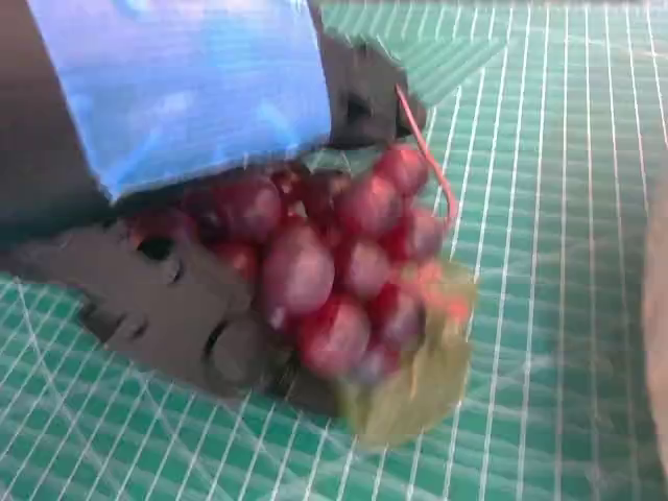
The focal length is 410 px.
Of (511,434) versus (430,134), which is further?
(430,134)

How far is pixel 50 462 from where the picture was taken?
0.419ft

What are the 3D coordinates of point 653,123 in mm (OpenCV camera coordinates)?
(135, -55, 171)

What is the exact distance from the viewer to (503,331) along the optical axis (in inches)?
5.14

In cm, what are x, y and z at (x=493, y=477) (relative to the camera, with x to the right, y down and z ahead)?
(4.3, 6.0, 10.9)

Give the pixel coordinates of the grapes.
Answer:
[344,271]

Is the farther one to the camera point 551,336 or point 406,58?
point 406,58

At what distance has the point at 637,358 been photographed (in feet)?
0.40

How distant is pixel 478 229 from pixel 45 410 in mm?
165

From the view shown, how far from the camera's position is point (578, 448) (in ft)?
0.36

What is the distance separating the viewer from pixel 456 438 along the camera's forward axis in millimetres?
115

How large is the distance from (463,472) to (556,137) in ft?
0.46

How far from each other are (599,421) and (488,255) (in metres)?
0.06

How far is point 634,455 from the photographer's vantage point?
10.8 centimetres

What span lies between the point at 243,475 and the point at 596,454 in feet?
0.32

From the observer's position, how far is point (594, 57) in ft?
0.65

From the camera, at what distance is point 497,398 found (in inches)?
4.71
